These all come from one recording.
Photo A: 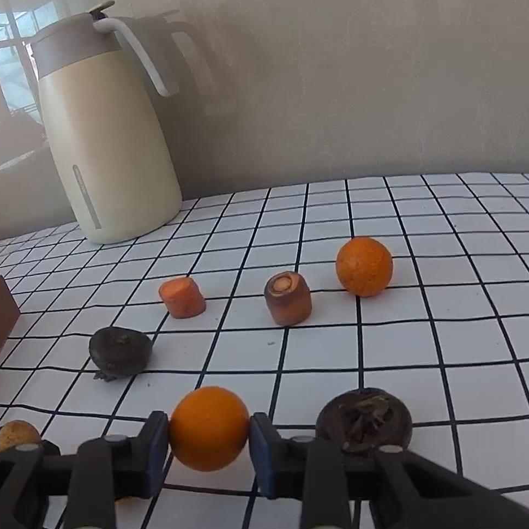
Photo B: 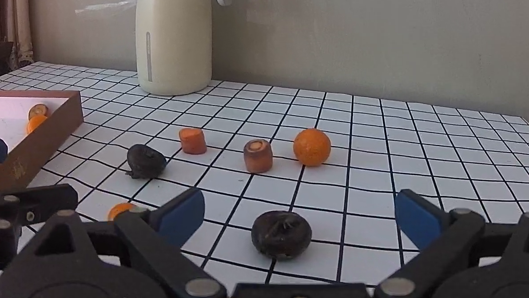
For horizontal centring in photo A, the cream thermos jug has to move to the right.
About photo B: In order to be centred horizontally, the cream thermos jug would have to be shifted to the right.
